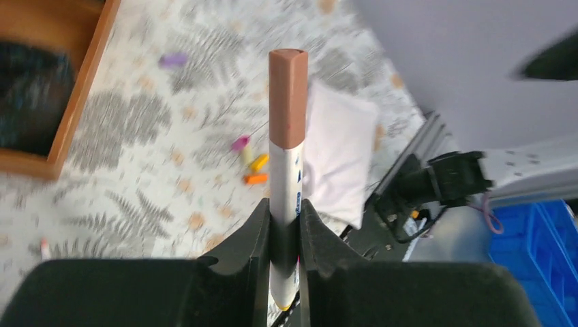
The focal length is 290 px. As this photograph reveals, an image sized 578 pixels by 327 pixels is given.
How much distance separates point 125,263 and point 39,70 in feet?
0.897

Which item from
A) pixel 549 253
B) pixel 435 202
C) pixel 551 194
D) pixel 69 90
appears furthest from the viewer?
pixel 549 253

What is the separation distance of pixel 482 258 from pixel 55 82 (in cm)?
82.8

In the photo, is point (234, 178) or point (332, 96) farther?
point (332, 96)

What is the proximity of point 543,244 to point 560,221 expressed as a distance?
18.1 centimetres

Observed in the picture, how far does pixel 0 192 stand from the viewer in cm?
24.4

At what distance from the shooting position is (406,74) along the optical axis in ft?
2.488

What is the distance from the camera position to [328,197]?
42.5 centimetres

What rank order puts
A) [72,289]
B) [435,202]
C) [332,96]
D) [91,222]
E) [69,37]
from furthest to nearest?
1. [435,202]
2. [332,96]
3. [69,37]
4. [91,222]
5. [72,289]

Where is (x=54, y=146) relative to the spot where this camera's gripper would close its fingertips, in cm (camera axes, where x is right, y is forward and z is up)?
(-18.7, 8.4, 3.6)

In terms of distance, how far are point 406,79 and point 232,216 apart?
625 mm

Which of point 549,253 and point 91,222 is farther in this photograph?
point 549,253

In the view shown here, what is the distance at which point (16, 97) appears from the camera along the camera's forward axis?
0.694 ft

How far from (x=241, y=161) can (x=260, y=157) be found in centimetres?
2.8

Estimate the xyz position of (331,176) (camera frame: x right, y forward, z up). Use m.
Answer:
(0.063, 0.445, -0.017)

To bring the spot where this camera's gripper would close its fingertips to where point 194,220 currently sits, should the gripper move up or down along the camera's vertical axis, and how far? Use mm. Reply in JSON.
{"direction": "down", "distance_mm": 42}

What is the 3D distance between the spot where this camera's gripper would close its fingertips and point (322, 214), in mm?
300

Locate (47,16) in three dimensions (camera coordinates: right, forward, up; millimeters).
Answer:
(-248, 297, 153)

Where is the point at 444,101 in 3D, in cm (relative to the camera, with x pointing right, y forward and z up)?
(39.5, 74.6, 16.6)

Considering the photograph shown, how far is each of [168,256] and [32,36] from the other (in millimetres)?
256

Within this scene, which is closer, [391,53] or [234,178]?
[234,178]

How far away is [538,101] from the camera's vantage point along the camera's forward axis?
63.3cm

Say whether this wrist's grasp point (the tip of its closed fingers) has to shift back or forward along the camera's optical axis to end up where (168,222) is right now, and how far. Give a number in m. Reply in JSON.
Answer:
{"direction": "forward", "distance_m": 0.164}

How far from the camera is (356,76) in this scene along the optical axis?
0.595 m

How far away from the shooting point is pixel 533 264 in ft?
2.124

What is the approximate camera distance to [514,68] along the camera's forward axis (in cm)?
62.4

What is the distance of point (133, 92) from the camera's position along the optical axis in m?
0.331
